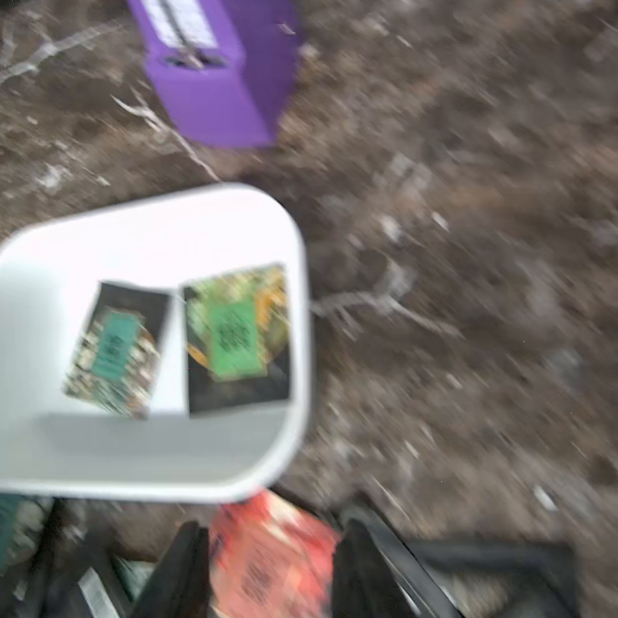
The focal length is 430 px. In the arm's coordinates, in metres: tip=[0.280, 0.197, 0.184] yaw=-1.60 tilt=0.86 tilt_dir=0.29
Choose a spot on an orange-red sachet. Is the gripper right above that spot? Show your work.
Orange-red sachet: at (269, 565)
Where the gripper would land: (366, 485)
Error right in the picture ≈ -0.056 m
Error up in the picture ≈ -0.041 m
Picture right, in the arm's axes = (cos(yaw), sin(yaw)) = (cos(-1.60), sin(-1.60)) = (-0.029, -1.000)
Picture up, in the arm's axes = (-sin(yaw), cos(yaw)) = (1.000, -0.029)
Move = error right × picture right + error up × picture up = -0.056 × (-0.029, -1.000) + (-0.041) × (1.000, -0.029) = (-0.039, 0.057) m
New position = tip + move = (0.280, 0.197) + (-0.039, 0.057) = (0.241, 0.254) m
Distance to move = √((-0.039)² + 0.057²) = 0.069 m
Lined up (within 0.02 m)? 0.069 ≥ 0.02, so no
